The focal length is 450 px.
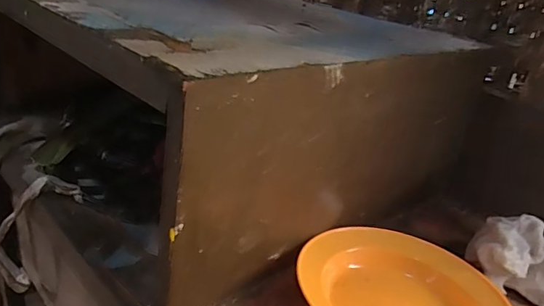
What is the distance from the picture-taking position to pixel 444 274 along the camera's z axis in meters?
0.508

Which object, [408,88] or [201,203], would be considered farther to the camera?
[408,88]

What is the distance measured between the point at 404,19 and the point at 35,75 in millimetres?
723

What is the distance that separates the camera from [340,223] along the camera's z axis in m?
0.569

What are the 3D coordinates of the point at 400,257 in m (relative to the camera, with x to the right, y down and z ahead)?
(0.142, 0.121, 0.519)

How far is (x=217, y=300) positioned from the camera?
0.446 meters

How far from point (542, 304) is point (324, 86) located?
0.369m

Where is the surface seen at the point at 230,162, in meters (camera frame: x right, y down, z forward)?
(-0.036, 0.009, 0.376)

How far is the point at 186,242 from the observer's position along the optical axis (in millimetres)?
381

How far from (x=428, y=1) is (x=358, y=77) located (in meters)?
0.553

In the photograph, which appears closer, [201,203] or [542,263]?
[201,203]

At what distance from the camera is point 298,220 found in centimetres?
49.4

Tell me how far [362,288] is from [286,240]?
99mm

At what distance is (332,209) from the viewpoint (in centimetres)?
53.9

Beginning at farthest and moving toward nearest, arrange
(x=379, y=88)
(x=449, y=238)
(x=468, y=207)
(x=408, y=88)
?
1. (x=468, y=207)
2. (x=449, y=238)
3. (x=408, y=88)
4. (x=379, y=88)

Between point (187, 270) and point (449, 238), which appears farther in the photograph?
point (449, 238)

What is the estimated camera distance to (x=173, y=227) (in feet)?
1.187

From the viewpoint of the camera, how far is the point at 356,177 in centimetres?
54.9

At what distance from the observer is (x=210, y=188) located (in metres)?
0.372

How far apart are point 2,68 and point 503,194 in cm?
83.8

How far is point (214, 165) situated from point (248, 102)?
2.23 inches

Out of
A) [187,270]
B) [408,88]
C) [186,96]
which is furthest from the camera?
[408,88]

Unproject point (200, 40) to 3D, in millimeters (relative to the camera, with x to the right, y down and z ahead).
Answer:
(-71, -105, 439)
